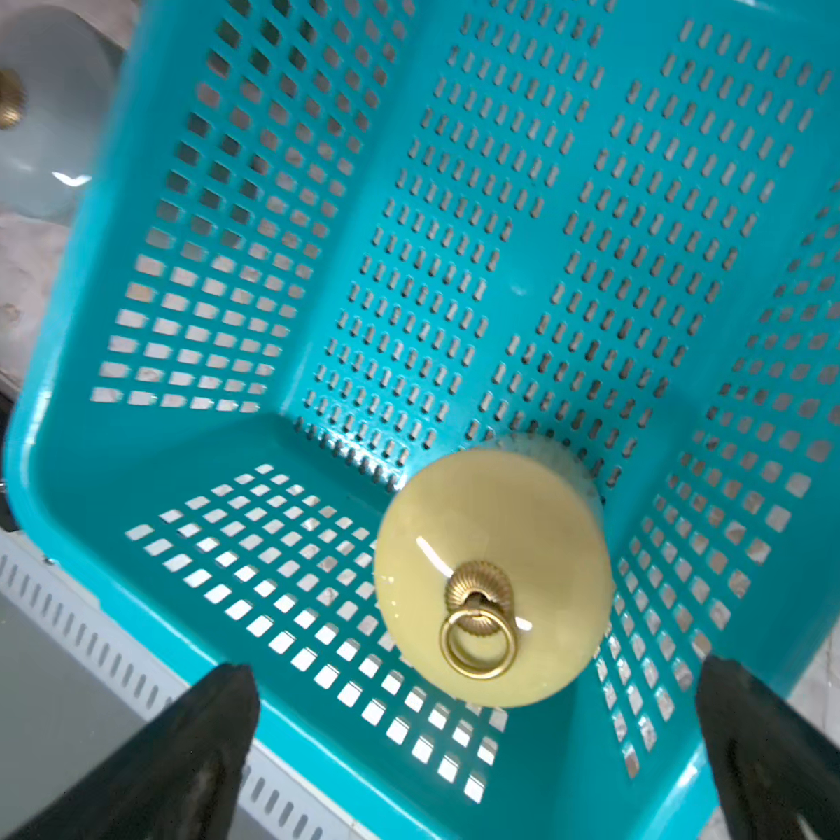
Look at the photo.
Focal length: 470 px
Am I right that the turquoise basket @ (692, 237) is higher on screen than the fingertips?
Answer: yes
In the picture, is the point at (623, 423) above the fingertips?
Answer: yes
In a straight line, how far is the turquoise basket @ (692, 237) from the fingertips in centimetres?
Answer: approx. 20.0 cm
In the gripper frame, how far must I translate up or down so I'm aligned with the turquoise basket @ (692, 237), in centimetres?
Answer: up: 6.0 cm
